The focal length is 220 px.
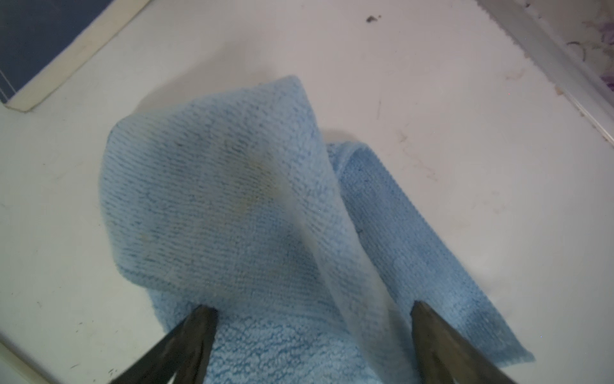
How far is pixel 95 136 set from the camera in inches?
4.62

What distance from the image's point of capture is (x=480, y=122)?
0.369 ft

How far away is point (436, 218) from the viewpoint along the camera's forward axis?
0.114 m

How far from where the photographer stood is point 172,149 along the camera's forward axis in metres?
0.097

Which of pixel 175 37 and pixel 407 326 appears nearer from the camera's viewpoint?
pixel 407 326

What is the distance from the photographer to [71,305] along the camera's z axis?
11.9 cm

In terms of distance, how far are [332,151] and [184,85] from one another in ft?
0.285

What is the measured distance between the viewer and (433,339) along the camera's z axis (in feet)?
0.258

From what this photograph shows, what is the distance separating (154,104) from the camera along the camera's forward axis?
116mm

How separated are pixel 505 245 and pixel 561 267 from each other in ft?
0.101

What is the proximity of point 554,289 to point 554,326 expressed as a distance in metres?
0.019

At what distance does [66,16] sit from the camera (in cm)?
10.9

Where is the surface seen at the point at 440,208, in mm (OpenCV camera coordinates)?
(70, 9, 114)

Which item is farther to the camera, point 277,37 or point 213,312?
point 277,37

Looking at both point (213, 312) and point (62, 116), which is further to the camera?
point (62, 116)

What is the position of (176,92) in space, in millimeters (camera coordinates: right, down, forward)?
(-71, -50, 116)

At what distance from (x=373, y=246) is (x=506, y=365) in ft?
0.268

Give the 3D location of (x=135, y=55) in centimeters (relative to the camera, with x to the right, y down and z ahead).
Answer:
(-9.4, -6.8, 11.7)

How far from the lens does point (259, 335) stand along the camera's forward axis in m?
0.100

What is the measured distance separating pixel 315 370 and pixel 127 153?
5.08 inches

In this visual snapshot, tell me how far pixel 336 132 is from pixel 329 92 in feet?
0.067
